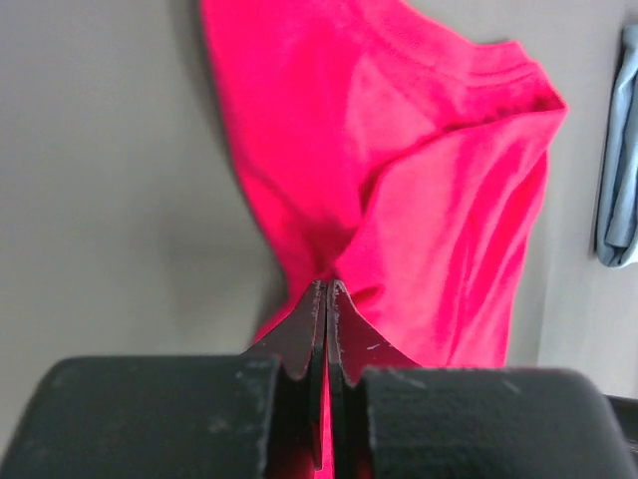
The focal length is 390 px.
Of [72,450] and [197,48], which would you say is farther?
[197,48]

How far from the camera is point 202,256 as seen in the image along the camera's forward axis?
141 millimetres

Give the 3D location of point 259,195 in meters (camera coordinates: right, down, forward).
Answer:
(-0.024, -0.017, 0.148)

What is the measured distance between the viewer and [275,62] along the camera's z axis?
138 mm

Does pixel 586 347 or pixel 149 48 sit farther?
pixel 586 347

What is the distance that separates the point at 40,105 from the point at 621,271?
0.522m

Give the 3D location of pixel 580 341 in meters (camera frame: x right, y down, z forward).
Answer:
(0.253, 0.100, 0.380)

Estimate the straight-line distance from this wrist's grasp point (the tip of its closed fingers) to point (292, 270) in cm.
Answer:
1.9

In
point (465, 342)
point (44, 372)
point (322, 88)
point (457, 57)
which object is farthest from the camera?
point (465, 342)

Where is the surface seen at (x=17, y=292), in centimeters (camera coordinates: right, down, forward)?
(-8.8, 1.5, 11.0)

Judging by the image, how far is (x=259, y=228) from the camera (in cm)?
15.3

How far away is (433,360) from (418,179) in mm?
100

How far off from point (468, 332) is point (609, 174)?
24.1 centimetres

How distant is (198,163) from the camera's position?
5.35 inches

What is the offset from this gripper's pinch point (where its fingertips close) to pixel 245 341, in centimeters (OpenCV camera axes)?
(-3.2, 2.2, 0.7)

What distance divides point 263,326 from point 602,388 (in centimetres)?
46.9

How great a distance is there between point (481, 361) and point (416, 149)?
14.2cm

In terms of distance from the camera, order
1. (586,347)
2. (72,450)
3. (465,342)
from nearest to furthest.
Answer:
(72,450)
(465,342)
(586,347)

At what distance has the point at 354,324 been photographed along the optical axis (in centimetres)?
9.9

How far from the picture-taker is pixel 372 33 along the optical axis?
164 millimetres

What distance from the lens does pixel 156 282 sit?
13.3 centimetres

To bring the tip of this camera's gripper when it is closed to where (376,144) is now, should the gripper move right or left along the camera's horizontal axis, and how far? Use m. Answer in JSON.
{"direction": "right", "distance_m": 0.023}

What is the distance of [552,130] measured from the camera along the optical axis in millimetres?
237

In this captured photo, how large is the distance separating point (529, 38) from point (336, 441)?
28.1 centimetres

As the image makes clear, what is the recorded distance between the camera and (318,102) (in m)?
0.149

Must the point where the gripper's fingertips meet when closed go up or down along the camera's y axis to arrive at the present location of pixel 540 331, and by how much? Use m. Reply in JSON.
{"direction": "down", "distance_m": 0.057}
